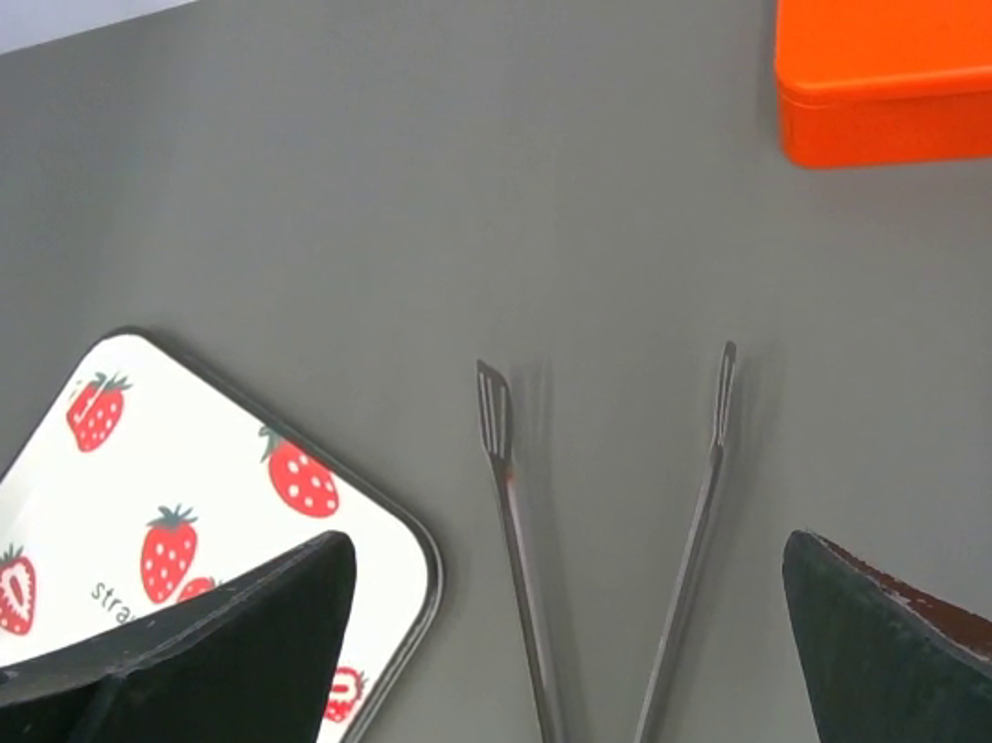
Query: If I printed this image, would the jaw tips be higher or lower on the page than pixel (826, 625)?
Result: Higher.
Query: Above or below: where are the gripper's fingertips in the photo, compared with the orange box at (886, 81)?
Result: Below.
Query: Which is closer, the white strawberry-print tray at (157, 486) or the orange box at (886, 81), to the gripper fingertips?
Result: The orange box.
